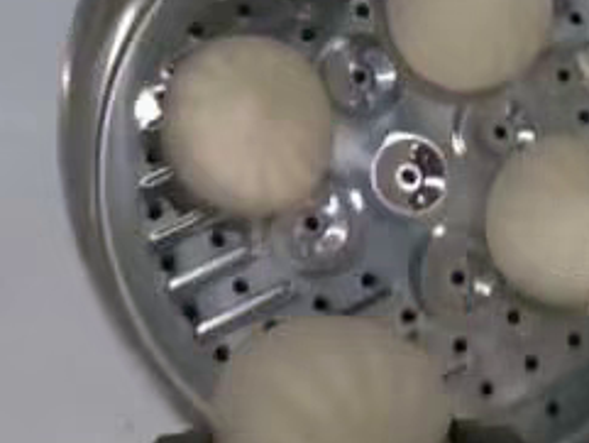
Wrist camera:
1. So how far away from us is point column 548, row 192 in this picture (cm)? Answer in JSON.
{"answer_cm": 34.1}
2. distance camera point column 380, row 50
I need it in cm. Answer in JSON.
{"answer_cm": 38.8}
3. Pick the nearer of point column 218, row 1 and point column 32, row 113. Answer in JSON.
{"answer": "point column 218, row 1"}
